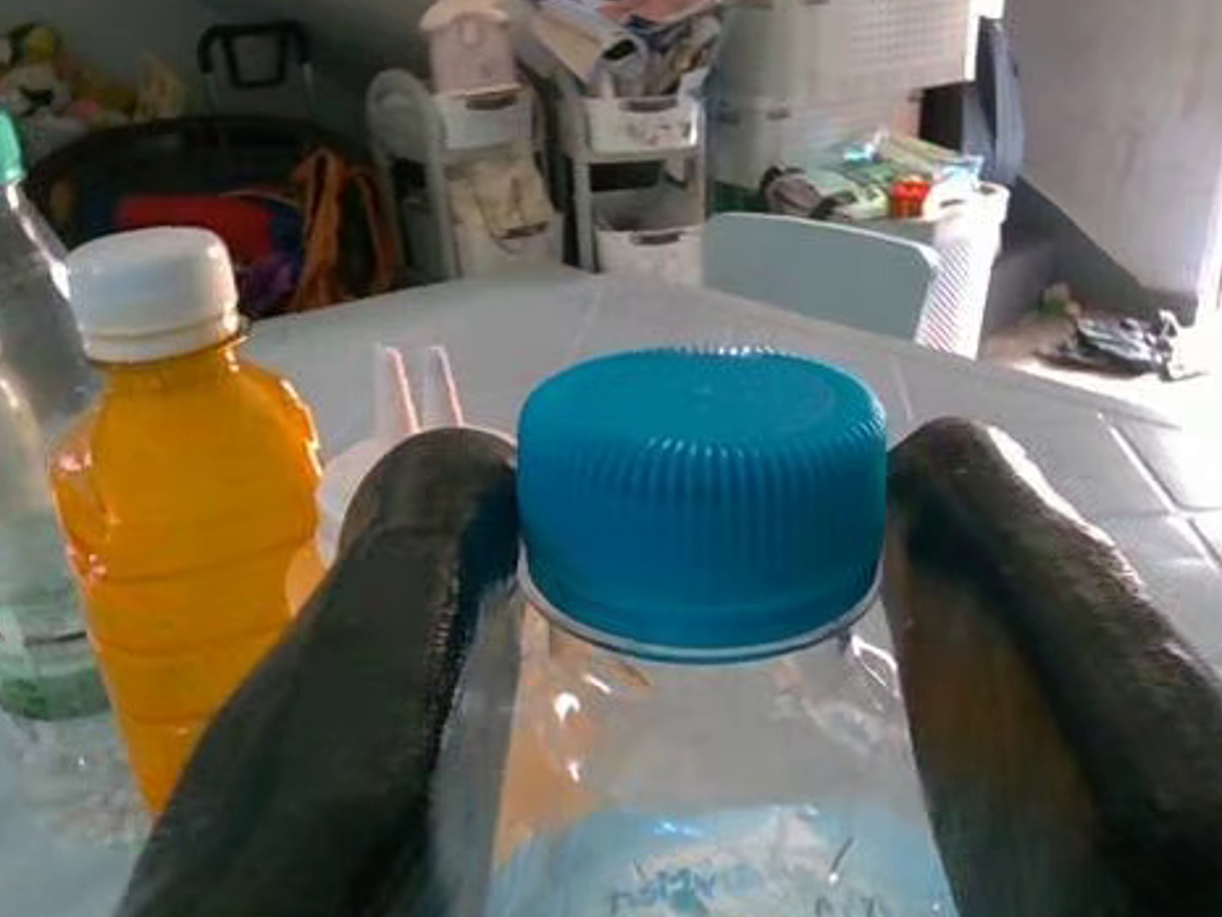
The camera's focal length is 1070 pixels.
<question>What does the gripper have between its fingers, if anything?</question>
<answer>A clear bottle with a blue cap</answer>
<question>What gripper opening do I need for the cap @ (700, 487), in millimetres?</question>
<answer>31 mm</answer>
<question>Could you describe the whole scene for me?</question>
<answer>Several bottles stand close to the camera by a pale table, including one filled with orange liquid, and two dark gripper fingers reach in from the bottom. Behind the table are a light-coloured chair, white storage carts piled with papers and other items, and some plastic containers. Bright light comes in from the right side of the room.</answer>
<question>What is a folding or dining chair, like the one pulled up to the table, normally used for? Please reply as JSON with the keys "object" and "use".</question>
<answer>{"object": "chair", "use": "sitting on"}</answer>
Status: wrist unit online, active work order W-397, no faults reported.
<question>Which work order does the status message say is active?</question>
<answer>Work order W-397</answer>
